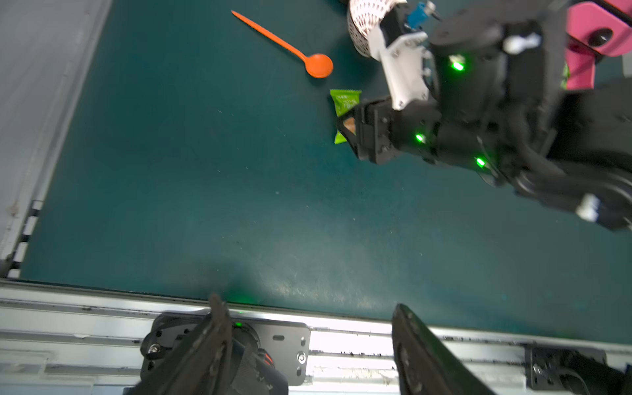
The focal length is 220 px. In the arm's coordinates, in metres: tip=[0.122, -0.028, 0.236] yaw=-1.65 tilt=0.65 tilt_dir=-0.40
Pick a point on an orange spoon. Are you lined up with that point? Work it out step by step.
Orange spoon: at (319, 65)
Going straight down, the gripper lands at: (275, 252)
Gap right in the image ≈ 0.062 m
Gap up in the image ≈ 0.276 m
Image right, in the arm's axes = (cos(yaw), sin(yaw)) = (cos(-1.65), sin(-1.65)) = (-0.079, -0.997)
Image up, in the arm's axes = (-sin(yaw), cos(yaw)) = (0.997, -0.079)
Move = gap right × image right + gap up × image up = 0.062 × (-0.079, -0.997) + 0.276 × (0.997, -0.079) = (0.270, -0.084) m
New position = tip + move = (0.122, -0.028) + (0.270, -0.084) = (0.392, -0.112) m
Length of the move = √(0.270² + (-0.084)²) = 0.283 m
Lined up (within 0.02 m)? 0.283 ≥ 0.02, so no
